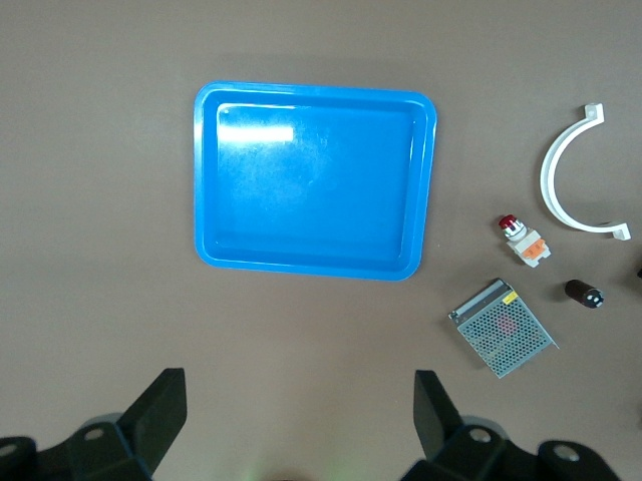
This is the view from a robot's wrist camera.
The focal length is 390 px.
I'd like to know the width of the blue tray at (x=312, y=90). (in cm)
Maybe 33.6 centimeters.

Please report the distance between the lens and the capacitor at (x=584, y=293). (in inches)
Around 21.6 inches.

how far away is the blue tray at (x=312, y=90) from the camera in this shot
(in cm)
Depth: 51.8 centimeters.

